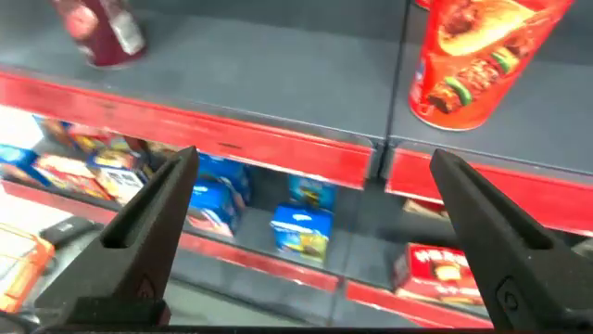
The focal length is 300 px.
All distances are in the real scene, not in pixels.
Quick check: how far is the point at (338,128) from the point at (83,23)? Roughly is fine.
Answer: 0.25 m
Distance of the point at (83,23) from the lens? Roughly is fine.
Answer: 0.28 m
Which is further off, the point at (157,158) or the point at (505,88)?
Answer: the point at (157,158)
Quick one: depth of the point at (419,268)? Roughly is fine.
Answer: 0.48 m
